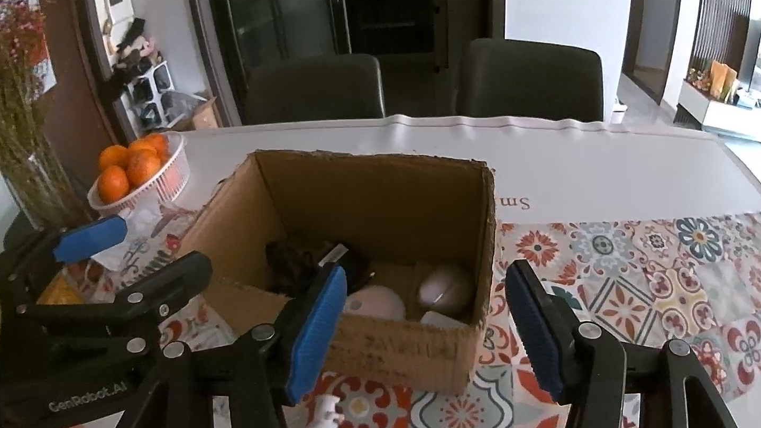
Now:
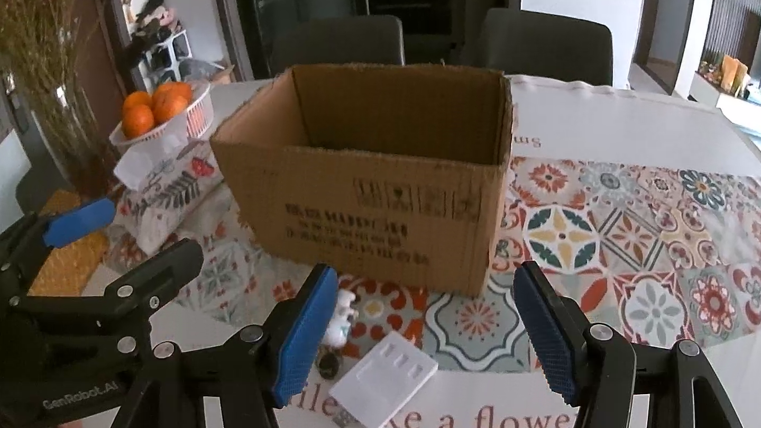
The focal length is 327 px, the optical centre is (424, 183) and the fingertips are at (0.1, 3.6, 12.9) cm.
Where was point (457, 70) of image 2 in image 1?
[433, 162]
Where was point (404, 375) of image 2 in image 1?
out of view
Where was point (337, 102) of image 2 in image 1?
[307, 191]
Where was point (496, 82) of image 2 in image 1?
[478, 177]
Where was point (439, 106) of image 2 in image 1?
[416, 197]
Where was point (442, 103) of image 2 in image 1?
[419, 195]
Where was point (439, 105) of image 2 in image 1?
[416, 196]
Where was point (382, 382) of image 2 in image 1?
out of view
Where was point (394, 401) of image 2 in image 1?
out of view
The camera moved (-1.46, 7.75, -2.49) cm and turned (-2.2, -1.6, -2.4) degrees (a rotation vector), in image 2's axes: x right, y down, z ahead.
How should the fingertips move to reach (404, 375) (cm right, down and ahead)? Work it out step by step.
Same point in image 1: out of view, so can't triangulate
Depth ≈ 21.1 cm
Right of the camera ≈ -1.4 cm
Down from the camera ≈ 14.2 cm
Offset = (right, down, depth) - fingertips = (-1.4, 14.2, 21.1) - (0.1, 3.6, 12.9) = (-1.5, 10.6, 8.2) cm
Would the fingertips close on that exact spot? no
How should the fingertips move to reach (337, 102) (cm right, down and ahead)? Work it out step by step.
Same point in image 1: (307, 191)
Lens distortion: small
With the camera's turn undone = (307, 191) rotated by (2.2, 1.6, 2.4) degrees = (317, 174)
Disparity in y = 174 - 102 = 72 px
Pixels from centre = 174 - 183 = -9 px
Depth = (focal length * move down - pixels from centre * move ahead) / disparity = (327 * 7.75 - (-9) * (-2.49)) / 72 = (2534.25 - 22.41) / 72 = 2511.84 / 72 = 34.9 cm
Right of the camera ≈ -9.8 cm
Down from the camera ≈ -9.0 cm
Offset = (right, down, depth) - fingertips = (-9.8, -9.0, 34.9) - (0.1, 3.6, 12.9) = (-9.9, -12.6, 22.0) cm
Would the fingertips close on that exact spot? no
